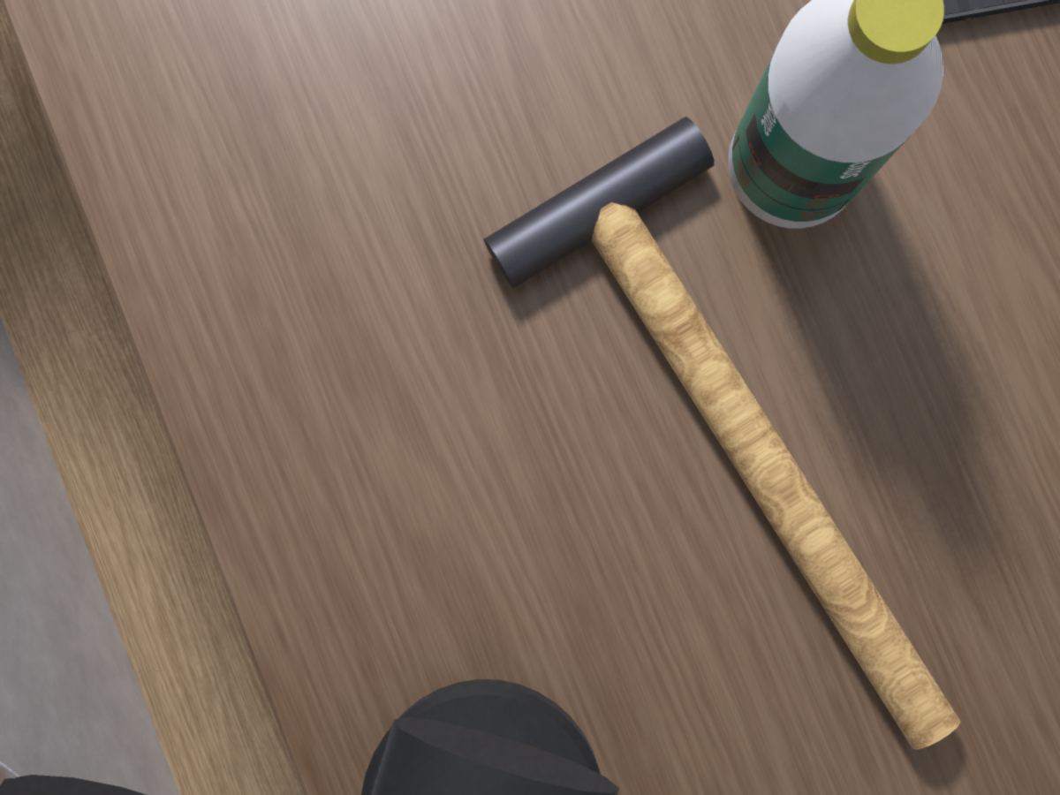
What's the spatial distance between the hammer at pixel x=724, y=400 and the spot at x=920, y=674? Use inches. Straight line: 5.9 inches.
What's the spatial distance between the spot at x=402, y=534 and the bottle at pixel x=835, y=106? Use inches. Straight line: 11.1 inches.
What's the spatial distance between the spot at x=495, y=238 and the spot at x=659, y=300? Use inches. Straight line: 3.2 inches.
What's the spatial distance between the spot at x=506, y=316 and the spot at x=724, y=2? Use inches. Straight line: 7.3 inches.
